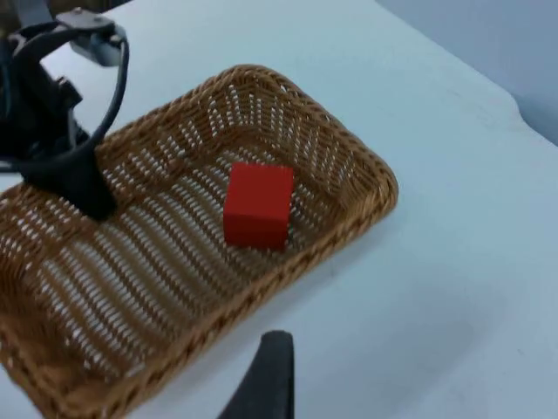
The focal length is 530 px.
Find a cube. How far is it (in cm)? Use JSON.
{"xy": [256, 205], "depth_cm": 49.7}
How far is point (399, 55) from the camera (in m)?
0.752
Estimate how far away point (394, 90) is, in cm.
71.1
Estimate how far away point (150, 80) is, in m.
0.711
